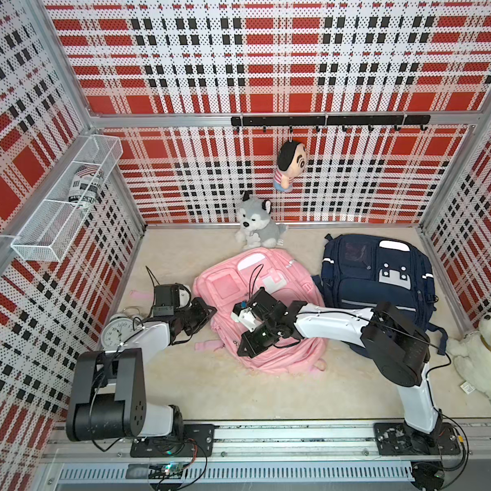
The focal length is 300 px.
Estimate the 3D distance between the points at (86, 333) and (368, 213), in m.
1.112
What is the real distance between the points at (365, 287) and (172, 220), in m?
0.827
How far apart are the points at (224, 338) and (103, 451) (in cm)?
46.4
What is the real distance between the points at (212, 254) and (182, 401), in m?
0.517
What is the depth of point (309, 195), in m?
1.200
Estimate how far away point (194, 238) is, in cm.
121.1
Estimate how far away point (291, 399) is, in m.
0.817
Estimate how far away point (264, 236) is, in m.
1.081
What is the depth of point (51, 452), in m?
0.743
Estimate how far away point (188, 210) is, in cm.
124.0
